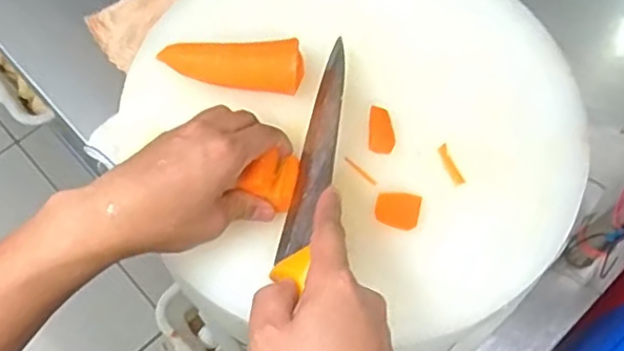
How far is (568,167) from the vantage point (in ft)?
1.563

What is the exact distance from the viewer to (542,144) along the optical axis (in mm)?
481

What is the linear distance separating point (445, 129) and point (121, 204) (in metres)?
0.251

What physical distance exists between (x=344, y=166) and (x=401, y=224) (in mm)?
64

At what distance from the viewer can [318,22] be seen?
521mm

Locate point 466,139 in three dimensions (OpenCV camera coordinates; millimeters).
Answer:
(119, -28, 487)

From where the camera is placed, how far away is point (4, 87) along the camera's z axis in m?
0.909

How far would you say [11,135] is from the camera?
1543mm

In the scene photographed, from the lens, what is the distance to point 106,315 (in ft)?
4.398

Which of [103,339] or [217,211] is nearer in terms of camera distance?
[217,211]

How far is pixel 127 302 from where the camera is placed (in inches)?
53.22

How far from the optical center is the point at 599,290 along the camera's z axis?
559mm

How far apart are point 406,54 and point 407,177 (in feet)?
0.338

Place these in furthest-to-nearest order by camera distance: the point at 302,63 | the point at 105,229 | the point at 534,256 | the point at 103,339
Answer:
the point at 103,339, the point at 302,63, the point at 534,256, the point at 105,229

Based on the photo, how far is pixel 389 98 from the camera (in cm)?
50.3

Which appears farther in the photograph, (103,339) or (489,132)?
(103,339)

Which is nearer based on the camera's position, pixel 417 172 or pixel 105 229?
pixel 105 229

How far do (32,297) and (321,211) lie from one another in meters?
0.169

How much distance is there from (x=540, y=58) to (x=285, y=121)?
0.209 m

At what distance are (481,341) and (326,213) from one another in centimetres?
23.2

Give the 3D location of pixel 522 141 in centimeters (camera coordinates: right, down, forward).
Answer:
(16.0, -2.6, 48.3)

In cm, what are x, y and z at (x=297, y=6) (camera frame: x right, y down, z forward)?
(-1.2, -13.9, 52.6)

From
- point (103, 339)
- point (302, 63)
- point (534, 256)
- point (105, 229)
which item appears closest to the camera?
point (105, 229)
